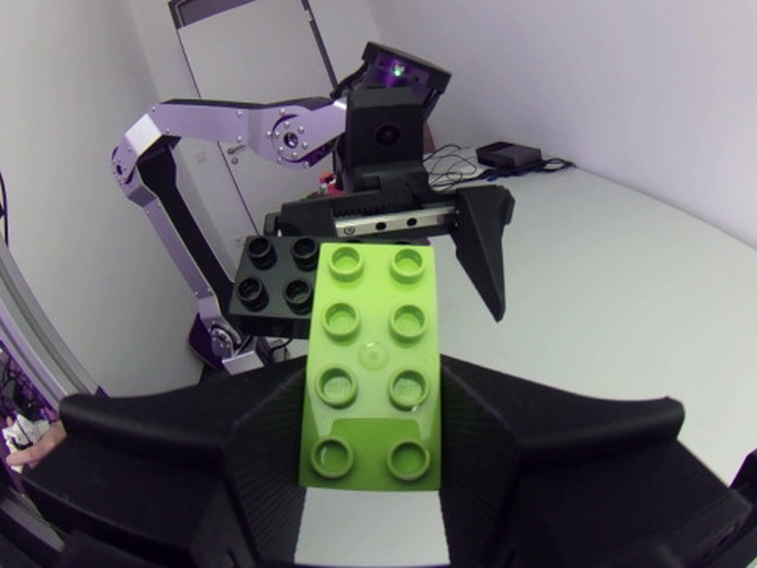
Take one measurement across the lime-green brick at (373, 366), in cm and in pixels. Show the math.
True span ~ 3.4 cm
Edge pixels: (308, 366), (439, 366)
Span in the image = 439 - 308 = 131 px
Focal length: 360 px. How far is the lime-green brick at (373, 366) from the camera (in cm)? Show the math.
Distance from the camera = focal length * true span / span in the image = 360 * 3.4 / 131 = 9.3 cm
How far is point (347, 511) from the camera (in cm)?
32.4
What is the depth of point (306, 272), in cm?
12.0
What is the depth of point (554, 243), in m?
0.644
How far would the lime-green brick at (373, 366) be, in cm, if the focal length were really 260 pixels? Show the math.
Distance from the camera = focal length * true span / span in the image = 260 * 3.4 / 131 = 6.7 cm
